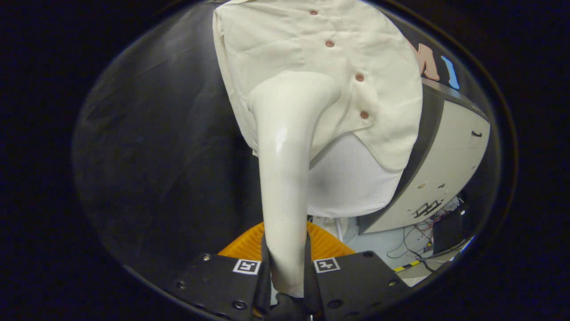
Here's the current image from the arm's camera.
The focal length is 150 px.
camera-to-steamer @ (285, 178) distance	91 mm
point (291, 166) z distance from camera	92 mm
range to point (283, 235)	90 mm
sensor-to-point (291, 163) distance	92 mm
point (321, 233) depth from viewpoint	110 mm
